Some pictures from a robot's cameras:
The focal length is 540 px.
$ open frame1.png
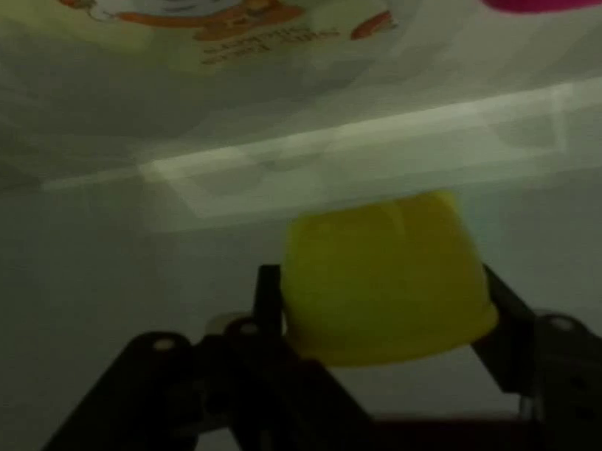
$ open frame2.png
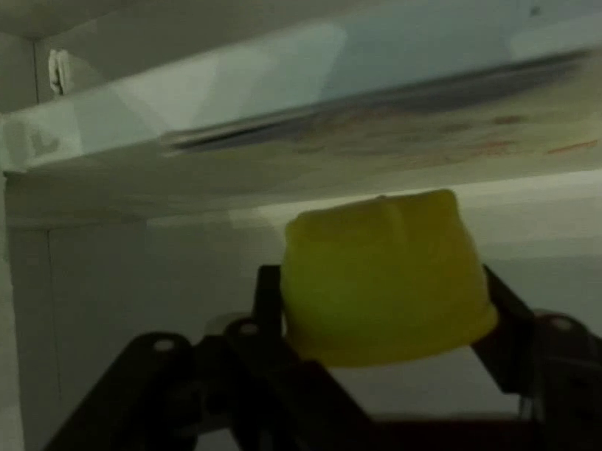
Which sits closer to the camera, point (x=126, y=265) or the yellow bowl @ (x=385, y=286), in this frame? yellow bowl @ (x=385, y=286)
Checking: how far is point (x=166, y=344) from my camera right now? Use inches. 4.5
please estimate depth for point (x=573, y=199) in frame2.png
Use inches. 17.9
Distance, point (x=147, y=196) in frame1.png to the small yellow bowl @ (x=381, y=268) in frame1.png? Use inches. 19.7
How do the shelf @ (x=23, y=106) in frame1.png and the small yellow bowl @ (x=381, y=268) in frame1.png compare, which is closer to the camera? small yellow bowl
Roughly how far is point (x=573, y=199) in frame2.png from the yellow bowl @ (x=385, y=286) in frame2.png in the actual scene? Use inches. 15.3
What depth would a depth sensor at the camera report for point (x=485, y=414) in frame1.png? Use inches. 19.7
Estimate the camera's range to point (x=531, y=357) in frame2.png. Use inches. 4.4
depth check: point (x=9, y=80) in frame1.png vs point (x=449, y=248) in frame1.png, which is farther point (x=9, y=80) in frame1.png
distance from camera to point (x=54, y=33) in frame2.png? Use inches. 28.8
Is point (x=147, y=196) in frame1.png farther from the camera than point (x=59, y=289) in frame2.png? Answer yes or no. no
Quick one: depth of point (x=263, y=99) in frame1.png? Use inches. 13.7
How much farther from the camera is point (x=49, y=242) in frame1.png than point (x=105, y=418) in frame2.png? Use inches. 22.1
